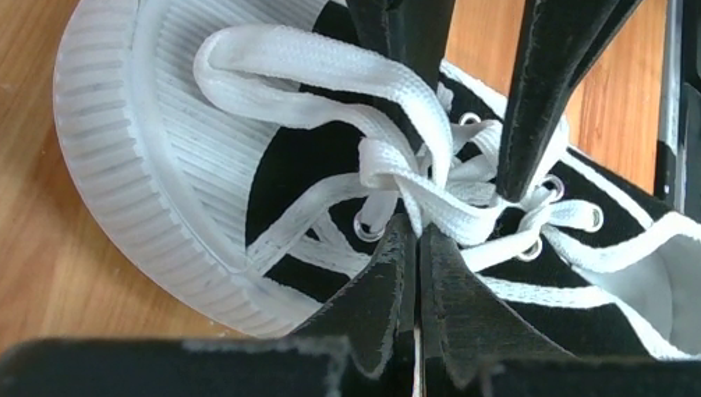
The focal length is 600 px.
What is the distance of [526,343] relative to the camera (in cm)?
7.7

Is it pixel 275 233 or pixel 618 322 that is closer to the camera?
pixel 275 233

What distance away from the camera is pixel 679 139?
33.8cm

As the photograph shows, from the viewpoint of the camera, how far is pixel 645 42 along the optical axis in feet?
1.074

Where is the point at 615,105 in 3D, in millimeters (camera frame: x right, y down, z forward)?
(140, -49, 301)

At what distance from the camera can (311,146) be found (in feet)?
0.496

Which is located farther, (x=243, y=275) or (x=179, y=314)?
(x=179, y=314)

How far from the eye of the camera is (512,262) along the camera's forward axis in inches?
6.35

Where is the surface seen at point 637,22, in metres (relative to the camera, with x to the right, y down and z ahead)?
(0.166, -0.101, 0.324)

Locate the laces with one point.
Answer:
[312, 68]

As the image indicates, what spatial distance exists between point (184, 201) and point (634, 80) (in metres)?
0.270

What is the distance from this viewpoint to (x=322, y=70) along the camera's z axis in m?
0.119

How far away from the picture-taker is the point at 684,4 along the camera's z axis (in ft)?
1.173

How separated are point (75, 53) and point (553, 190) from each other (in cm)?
12.7

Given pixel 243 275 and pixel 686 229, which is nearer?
pixel 243 275

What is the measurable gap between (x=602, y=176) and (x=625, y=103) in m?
0.154

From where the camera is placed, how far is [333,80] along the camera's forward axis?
0.119 meters

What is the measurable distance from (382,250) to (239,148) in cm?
4.5
